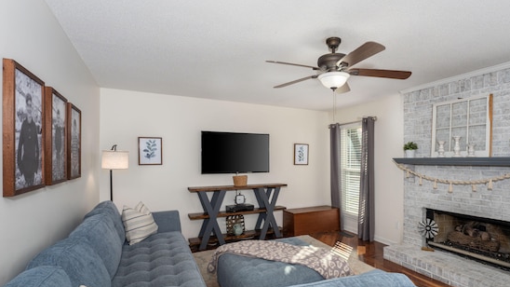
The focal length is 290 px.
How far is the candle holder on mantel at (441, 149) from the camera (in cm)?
366.6
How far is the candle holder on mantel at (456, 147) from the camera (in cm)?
351.2
